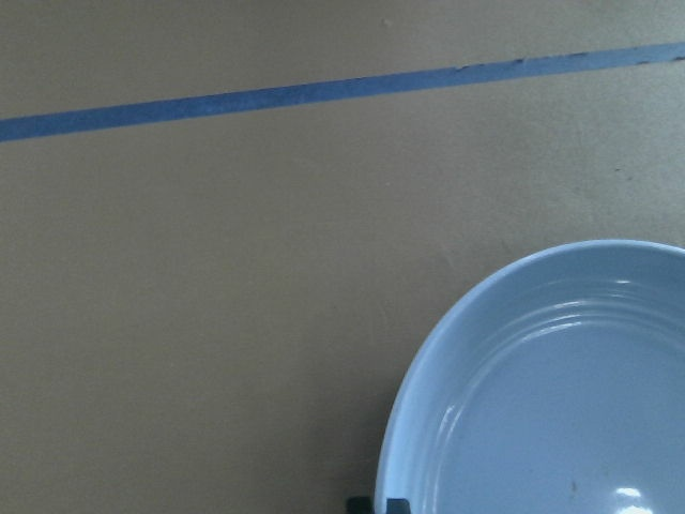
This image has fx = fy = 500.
If I'm looking through this camera, how far away is the point at x=231, y=483?
Estimated at 16.9 centimeters.
Who's closer to the camera, the point at x=437, y=55 or the point at x=282, y=422?
Looks like the point at x=282, y=422.
Give the depth of the point at x=605, y=310 relative to the camera.
About 18.6 centimeters.
I want to know how far the point at x=231, y=483 is from the point at x=437, y=55.
Looks like 19.9 centimeters.
Checking: how far is the point at x=231, y=118 from my camera right now?
Maybe 20.9 centimeters.
How far is the point at x=99, y=24 from me, looking through this camera?
Roughly 21.4 centimeters from the viewpoint.
Measure how far the point at x=231, y=118 and the point at x=282, y=422 are from each other.
Approximately 12.4 centimeters.
